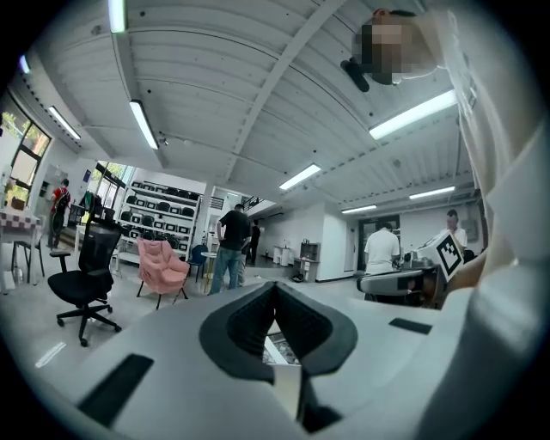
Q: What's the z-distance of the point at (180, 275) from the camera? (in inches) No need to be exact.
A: 63 in or so.
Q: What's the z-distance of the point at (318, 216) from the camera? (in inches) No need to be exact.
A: 179 in or so.
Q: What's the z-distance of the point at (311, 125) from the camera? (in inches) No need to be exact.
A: 67 in or so.
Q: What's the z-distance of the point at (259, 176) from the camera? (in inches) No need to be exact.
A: 136 in or so.
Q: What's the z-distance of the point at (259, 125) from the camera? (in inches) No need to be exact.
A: 71 in or so.
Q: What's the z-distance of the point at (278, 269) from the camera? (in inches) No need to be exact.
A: 174 in or so.
